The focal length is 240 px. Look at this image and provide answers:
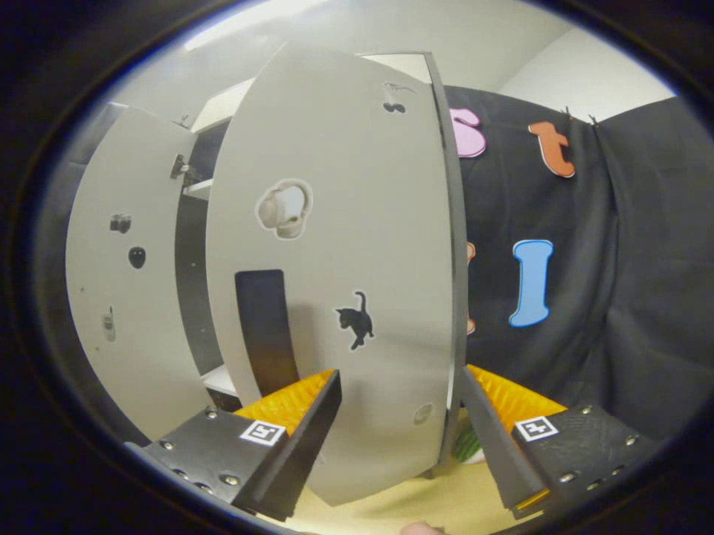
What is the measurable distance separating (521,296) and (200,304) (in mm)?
930

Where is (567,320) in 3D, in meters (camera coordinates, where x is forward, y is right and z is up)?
(0.601, 0.751, -0.220)

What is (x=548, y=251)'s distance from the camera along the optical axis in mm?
607

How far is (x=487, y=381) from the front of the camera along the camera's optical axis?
108 mm

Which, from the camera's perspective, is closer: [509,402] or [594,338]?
[509,402]

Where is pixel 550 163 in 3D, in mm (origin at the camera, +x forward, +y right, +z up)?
(580, 679, 449)

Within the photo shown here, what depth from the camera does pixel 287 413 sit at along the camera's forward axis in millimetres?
93

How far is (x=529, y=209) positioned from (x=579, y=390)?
1.01 metres

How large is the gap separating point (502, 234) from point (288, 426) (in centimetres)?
75.5

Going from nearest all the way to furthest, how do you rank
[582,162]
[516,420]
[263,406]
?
[516,420] < [263,406] < [582,162]

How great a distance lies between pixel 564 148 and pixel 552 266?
0.56 m

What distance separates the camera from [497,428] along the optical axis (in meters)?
0.06

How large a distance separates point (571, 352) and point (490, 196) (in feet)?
2.54

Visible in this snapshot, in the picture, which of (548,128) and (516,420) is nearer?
(516,420)

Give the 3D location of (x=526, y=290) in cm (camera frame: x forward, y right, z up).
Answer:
(62.9, 53.9, -8.4)

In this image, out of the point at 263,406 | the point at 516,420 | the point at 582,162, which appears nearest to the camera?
the point at 516,420

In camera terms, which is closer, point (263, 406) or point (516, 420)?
point (516, 420)

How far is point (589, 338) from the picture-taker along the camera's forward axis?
583 mm

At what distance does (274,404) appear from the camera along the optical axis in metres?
0.10

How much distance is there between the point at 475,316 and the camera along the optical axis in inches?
26.14

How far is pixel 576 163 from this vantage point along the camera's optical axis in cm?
55.1

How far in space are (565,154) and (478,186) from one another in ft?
1.57

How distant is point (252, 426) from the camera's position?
72 mm
